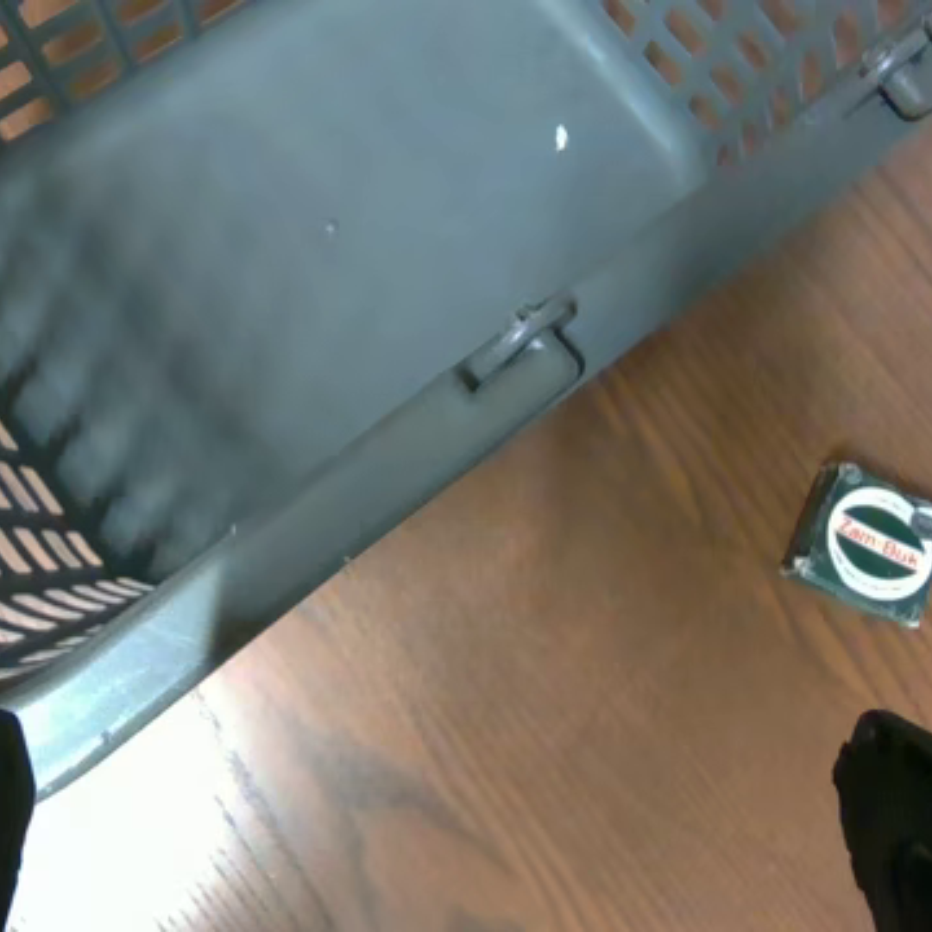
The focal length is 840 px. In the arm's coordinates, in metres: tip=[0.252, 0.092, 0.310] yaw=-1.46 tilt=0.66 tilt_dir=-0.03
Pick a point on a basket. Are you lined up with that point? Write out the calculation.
Basket: pixel (97, 283)
Where the gripper would land if lowered vertically: (354, 663)
Error right in the picture: about -0.129 m
Error up in the picture: about 0.179 m
Picture right, in the arm's axes = (cos(yaw), sin(yaw)) = (cos(-1.46), sin(-1.46)) = (0.111, -0.994)
Picture up, in the arm's axes = (-sin(yaw), cos(yaw)) = (0.994, 0.111)
Move = error right * picture right + error up * picture up = -0.129 * (0.111, -0.994) + 0.179 * (0.994, 0.111) = (0.164, 0.148) m
Goal = tip + move = (0.252, 0.092) + (0.164, 0.148) = (0.416, 0.240) m
Distance to move = sqrt(0.164^2 + 0.148^2) = 0.221 m
Lined up (within 0.02 m)? 0.221 >= 0.02, so no
